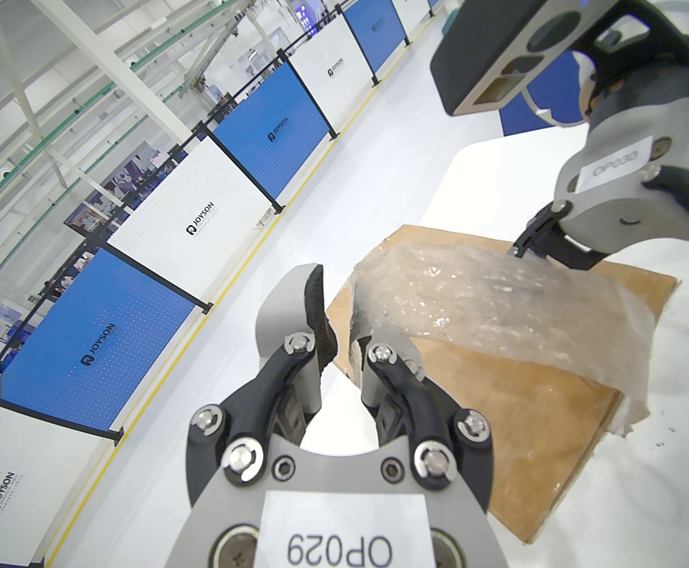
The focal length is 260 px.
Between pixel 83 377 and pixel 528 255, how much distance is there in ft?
9.767

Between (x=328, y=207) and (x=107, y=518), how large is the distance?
300.1cm

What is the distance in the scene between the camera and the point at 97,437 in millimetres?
2145

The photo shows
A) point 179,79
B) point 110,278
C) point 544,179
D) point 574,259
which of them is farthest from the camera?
point 179,79

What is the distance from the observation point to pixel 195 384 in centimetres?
198.7

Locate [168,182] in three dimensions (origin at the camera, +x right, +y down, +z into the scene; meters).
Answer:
(-1.518, -0.989, 2.286)

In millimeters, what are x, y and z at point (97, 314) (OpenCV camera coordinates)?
(-1966, 198, 2041)

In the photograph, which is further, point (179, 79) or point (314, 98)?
point (179, 79)

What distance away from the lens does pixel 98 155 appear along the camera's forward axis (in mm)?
3859

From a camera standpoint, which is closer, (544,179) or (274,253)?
(544,179)

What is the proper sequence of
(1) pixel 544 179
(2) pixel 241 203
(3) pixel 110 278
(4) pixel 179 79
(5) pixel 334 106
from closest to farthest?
(1) pixel 544 179 → (3) pixel 110 278 → (2) pixel 241 203 → (5) pixel 334 106 → (4) pixel 179 79

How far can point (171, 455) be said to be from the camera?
5.440ft

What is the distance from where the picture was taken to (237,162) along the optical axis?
272.3 cm

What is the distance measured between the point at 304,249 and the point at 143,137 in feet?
11.964

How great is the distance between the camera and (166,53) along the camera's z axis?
3877 mm

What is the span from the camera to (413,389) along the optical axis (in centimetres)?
7.9

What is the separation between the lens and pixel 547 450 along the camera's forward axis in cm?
17.0

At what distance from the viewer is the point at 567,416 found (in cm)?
17.3

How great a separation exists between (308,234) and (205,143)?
140.2cm

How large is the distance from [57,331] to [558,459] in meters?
2.892

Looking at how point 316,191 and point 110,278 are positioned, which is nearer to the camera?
point 110,278

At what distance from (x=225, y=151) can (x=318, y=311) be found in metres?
3.114

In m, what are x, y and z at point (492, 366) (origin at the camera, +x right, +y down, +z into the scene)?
(0.139, 0.067, 0.224)
